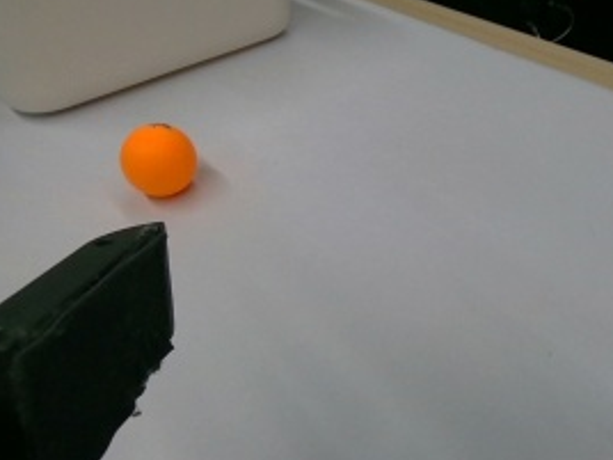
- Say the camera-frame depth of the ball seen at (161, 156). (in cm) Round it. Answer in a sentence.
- Relative to the camera, the ball seen at (161, 156) sits at a depth of 26 cm.
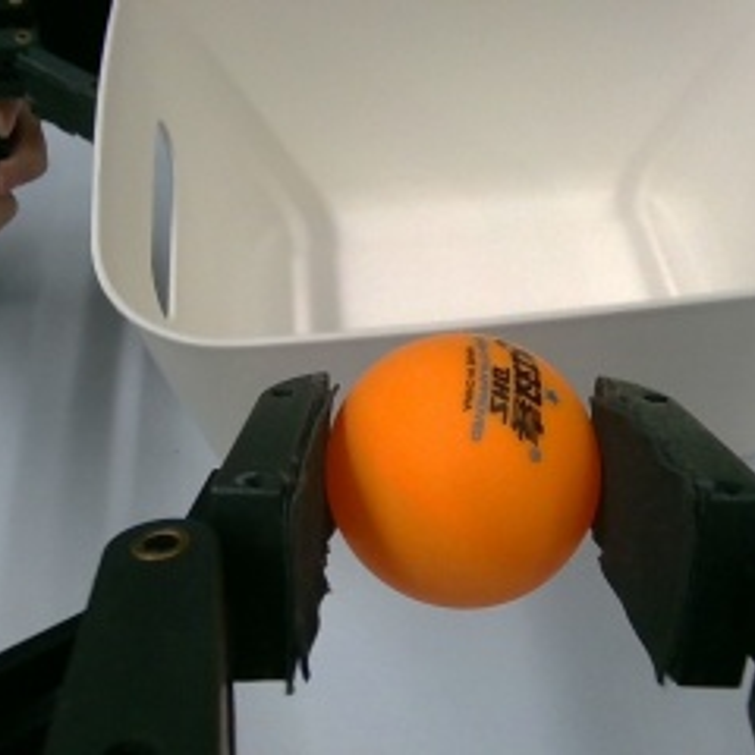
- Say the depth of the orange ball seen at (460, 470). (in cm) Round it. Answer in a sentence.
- Relative to the camera, the orange ball seen at (460, 470) sits at a depth of 7 cm.
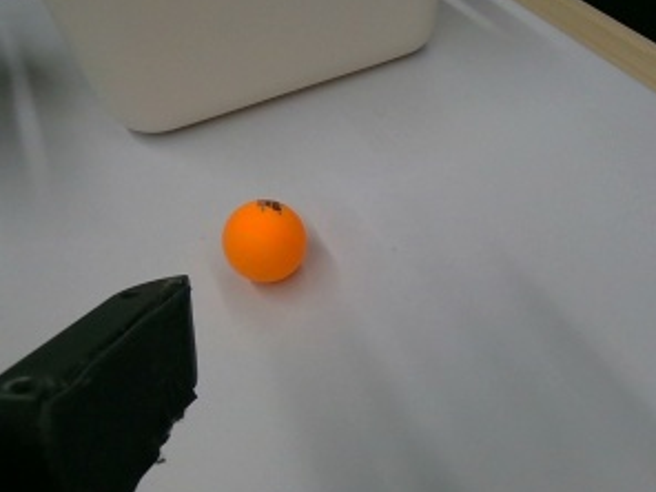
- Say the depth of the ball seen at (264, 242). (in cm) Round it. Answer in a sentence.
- Relative to the camera, the ball seen at (264, 242) sits at a depth of 22 cm.
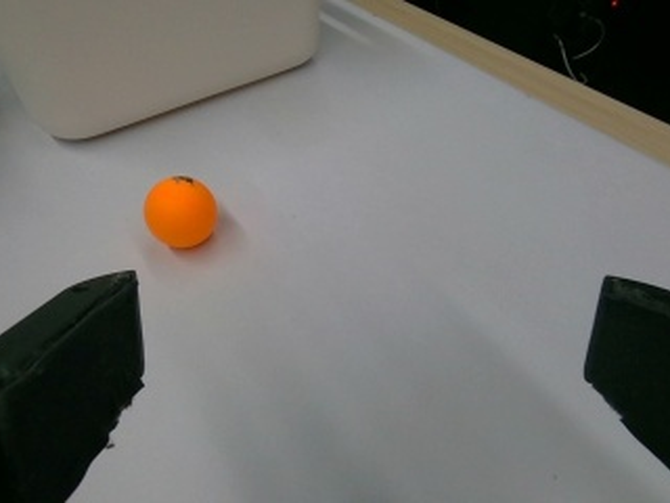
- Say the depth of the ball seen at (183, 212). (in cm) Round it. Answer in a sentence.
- Relative to the camera, the ball seen at (183, 212) sits at a depth of 24 cm.
